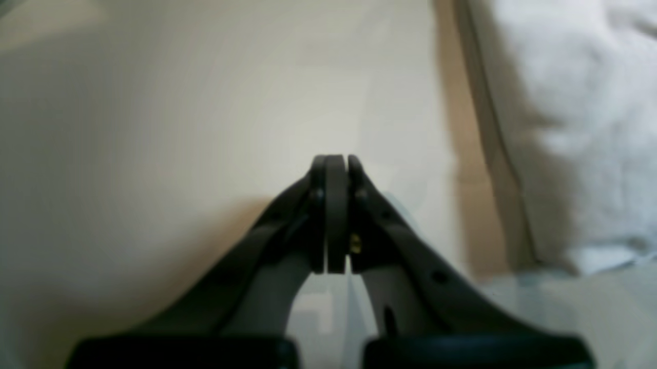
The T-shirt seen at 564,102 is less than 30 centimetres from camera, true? Yes.
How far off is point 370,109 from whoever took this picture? 16.4 centimetres.
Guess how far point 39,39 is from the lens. 21.2 centimetres.
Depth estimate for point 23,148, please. 19.6 centimetres.
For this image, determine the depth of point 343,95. 16.7 centimetres.
